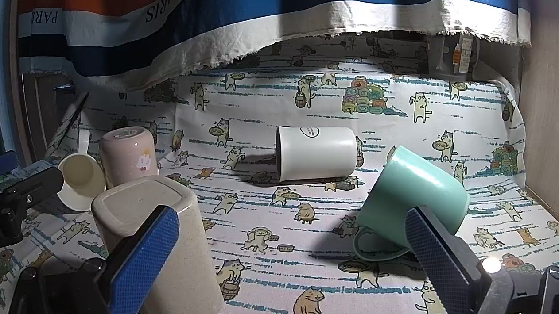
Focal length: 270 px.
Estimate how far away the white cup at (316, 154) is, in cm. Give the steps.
True size ≈ 7.8 cm
Endpoints: (316, 127), (316, 181)
Size in pixels = 181 - 127 = 54 px
Depth = focal length × true size / size in pixels = 270 × 7.8 / 54 = 39.0 cm
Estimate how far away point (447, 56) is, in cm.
38.8
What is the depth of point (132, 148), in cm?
29.6
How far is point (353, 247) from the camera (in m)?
0.23
